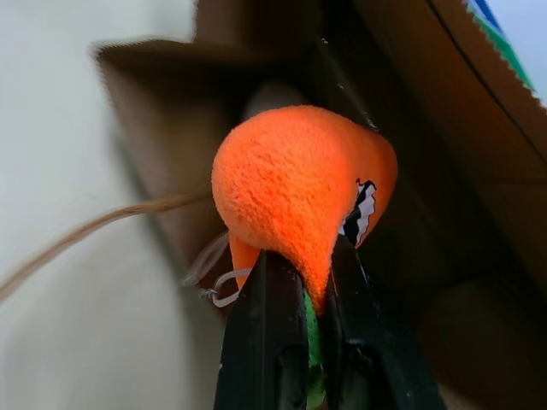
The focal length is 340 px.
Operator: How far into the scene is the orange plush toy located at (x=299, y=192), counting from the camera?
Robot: approx. 70mm
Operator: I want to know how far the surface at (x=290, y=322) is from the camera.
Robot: approx. 60mm
